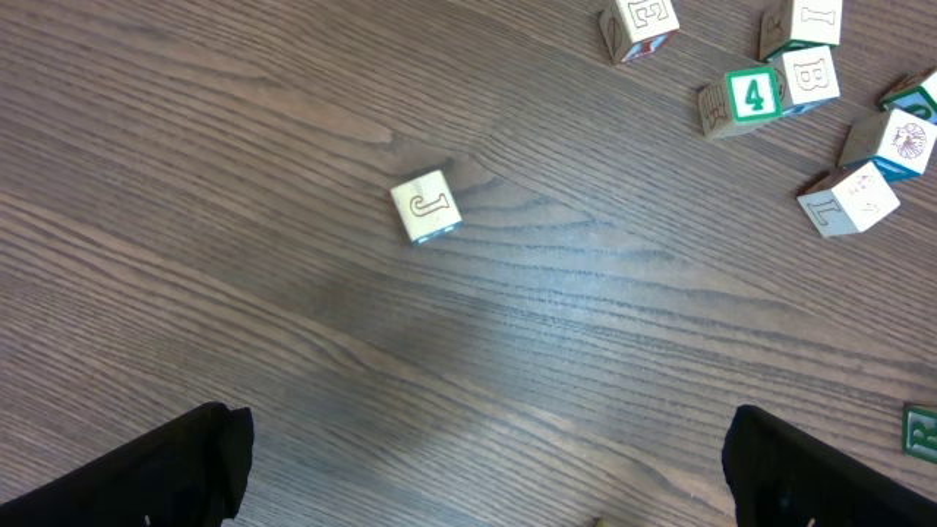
An arrow in the image starts at the pale wooden cube at (x=425, y=202) and ends at the whitish cube at (x=801, y=24). Ignoring vertical movement, which way does it point, left or right?
Right.
If a printed copy of the photo were rotated by 180 degrees twice, where would the whitish cube at (x=801, y=24) be, right or left?
Right.
